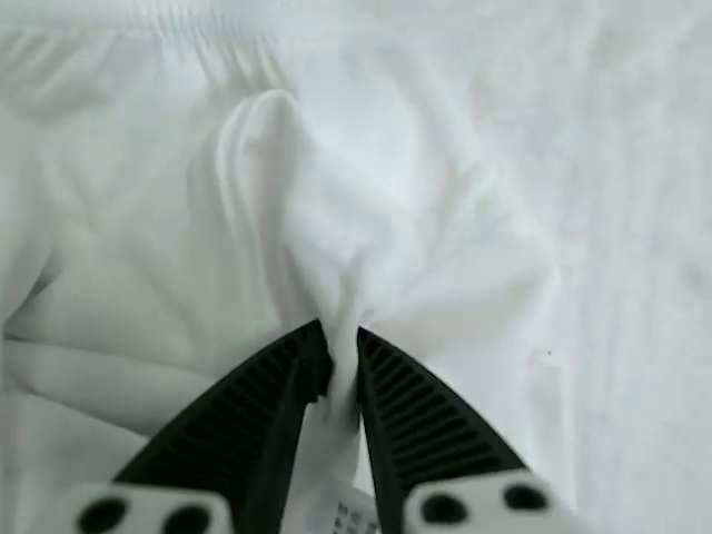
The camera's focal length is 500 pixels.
Question: What's the distance from my viewpoint to pixel <295, 312>?
a) 10.0 centimeters
b) 14.8 centimeters
Answer: b

Question: checking depth order, pixel <169, 504> or pixel <592, 404> nearer the camera?
a) pixel <169, 504>
b) pixel <592, 404>
Answer: a

Question: Compute the depth difference, pixel <298, 307> minus pixel <559, 516>.
a) 6.7 centimeters
b) 4.5 centimeters
c) 10.0 centimeters
d) 3.1 centimeters
Answer: a

Question: Any idea how far pixel <559, 516> is from pixel <134, 481>?
a) 15.7 centimeters
b) 72.7 centimeters
c) 7.3 centimeters
d) 33.8 centimeters
Answer: c

Question: how far is pixel <295, 312> from pixel <169, 504> in real life
a) 10.2 centimeters
b) 7.1 centimeters
c) 21.1 centimeters
d) 14.7 centimeters
Answer: b

